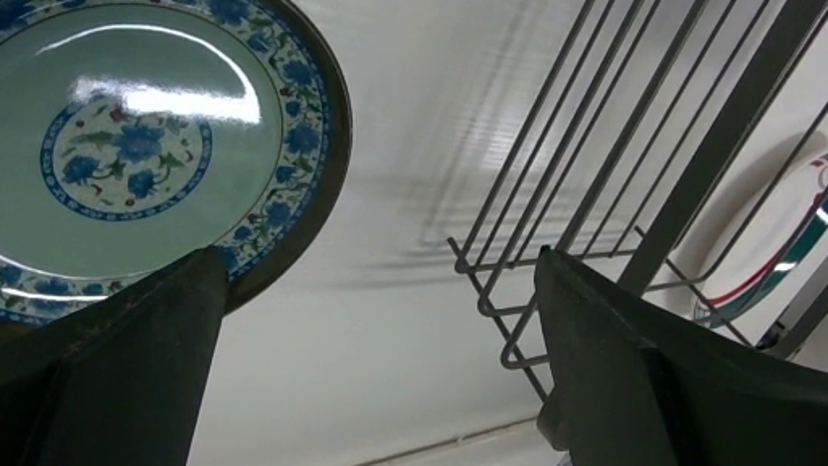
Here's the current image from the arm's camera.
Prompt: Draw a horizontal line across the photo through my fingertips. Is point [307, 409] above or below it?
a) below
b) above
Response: a)

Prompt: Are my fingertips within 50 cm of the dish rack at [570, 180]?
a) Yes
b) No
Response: a)

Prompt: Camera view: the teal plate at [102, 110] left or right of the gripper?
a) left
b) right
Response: a)

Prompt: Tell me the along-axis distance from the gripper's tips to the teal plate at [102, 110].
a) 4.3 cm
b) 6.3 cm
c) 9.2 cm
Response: b)

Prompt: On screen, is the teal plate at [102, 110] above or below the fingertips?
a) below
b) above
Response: b)

